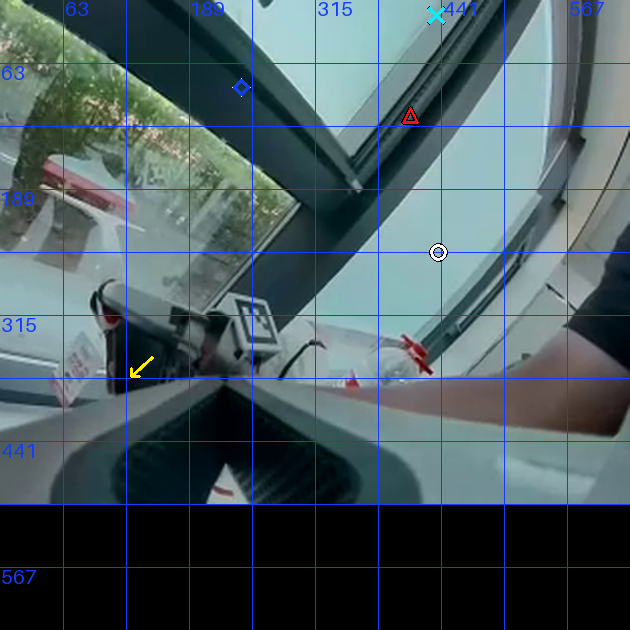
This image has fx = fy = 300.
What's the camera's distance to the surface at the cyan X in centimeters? 50.7 cm.
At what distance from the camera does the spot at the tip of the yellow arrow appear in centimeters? 25.0 cm.
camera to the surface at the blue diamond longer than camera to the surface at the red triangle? No.
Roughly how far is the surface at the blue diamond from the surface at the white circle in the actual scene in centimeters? 110.2 cm.
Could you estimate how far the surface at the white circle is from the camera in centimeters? 124.0 cm.
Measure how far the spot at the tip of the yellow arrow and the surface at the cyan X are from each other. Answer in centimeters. 76.5 cm.
